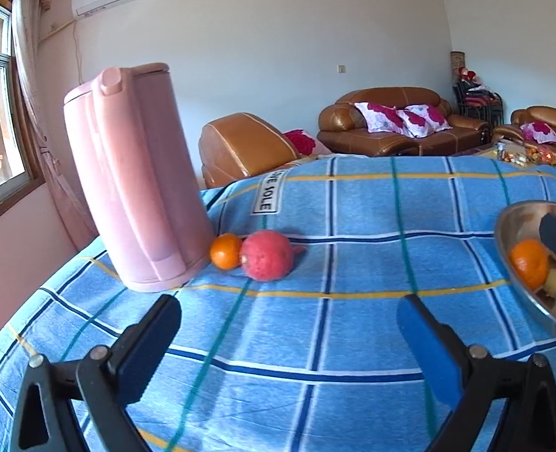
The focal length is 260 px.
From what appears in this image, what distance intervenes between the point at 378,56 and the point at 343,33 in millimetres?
554

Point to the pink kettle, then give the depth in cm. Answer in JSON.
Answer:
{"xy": [134, 179], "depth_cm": 15.5}

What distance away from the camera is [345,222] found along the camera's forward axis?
11.29 inches

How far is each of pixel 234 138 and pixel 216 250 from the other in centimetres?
102.6

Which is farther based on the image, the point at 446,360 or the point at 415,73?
the point at 415,73

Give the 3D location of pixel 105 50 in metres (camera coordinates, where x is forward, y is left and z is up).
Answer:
(1.472, 1.505, 1.487)

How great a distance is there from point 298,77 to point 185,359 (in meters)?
2.639

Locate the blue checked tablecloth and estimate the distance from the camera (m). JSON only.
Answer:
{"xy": [338, 336], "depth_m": 0.178}

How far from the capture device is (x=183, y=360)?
17.3cm

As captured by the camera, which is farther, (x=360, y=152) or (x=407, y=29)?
(x=407, y=29)

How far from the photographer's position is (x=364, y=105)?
220.4 cm

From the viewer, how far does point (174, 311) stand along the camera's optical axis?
0.100 m

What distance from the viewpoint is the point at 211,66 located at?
1.940 metres

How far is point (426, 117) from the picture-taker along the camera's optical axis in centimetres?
228.6

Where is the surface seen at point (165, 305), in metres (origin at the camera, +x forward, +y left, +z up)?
(0.095, 0.046, -0.032)

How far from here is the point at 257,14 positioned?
1.860m

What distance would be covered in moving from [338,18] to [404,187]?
116.11 inches

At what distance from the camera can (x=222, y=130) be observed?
1231 mm

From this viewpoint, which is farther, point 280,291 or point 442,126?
point 442,126

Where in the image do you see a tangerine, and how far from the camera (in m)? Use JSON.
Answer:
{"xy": [225, 251], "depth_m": 0.263}
